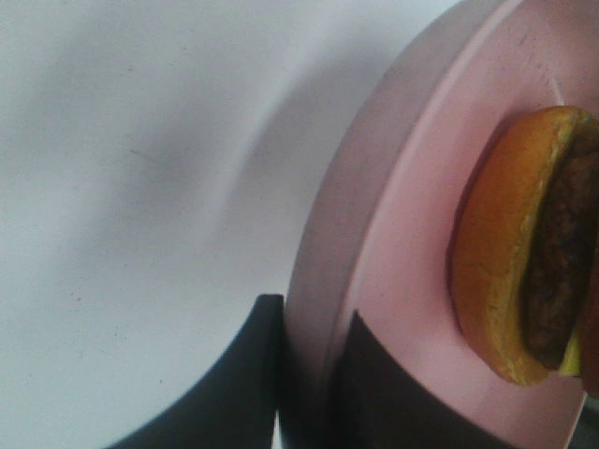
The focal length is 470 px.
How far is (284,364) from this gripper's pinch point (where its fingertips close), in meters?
0.025

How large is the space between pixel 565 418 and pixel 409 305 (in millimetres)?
104

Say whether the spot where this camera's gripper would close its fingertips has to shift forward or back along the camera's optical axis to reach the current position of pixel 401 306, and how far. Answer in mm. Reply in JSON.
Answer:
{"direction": "forward", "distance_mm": 25}

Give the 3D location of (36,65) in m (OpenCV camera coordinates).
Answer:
(-0.091, -0.049, 0.163)

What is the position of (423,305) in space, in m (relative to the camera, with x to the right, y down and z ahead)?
(0.040, 0.032, 0.153)

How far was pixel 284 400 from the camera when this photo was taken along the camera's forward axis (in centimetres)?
9.4

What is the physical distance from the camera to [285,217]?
235 millimetres

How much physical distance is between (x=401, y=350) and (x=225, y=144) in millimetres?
116

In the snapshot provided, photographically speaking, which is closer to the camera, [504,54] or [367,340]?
[367,340]

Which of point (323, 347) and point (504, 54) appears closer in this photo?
point (323, 347)

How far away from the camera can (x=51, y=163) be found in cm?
17.1

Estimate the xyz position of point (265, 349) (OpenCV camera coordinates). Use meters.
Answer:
(-0.006, 0.027, 0.088)

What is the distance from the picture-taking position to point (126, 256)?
7.55 inches

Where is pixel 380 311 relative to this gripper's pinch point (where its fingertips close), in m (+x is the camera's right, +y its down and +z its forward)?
(0.024, 0.000, 0.018)

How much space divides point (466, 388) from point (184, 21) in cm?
17.8

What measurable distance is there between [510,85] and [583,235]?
5.2 centimetres

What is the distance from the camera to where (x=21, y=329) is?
0.173 m

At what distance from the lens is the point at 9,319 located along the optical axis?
0.171m

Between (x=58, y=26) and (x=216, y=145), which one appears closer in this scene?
(x=58, y=26)

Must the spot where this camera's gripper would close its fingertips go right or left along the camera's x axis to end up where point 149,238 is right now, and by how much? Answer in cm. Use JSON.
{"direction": "left", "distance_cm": 6.3}

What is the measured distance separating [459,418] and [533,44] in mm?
125

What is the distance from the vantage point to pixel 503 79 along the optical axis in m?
0.149

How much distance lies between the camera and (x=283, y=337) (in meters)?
0.098

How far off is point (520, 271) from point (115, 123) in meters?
0.152

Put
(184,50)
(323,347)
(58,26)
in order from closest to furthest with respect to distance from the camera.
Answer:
(323,347) < (58,26) < (184,50)

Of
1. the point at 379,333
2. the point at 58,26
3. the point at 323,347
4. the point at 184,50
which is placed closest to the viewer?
the point at 323,347

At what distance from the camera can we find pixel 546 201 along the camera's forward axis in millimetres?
145
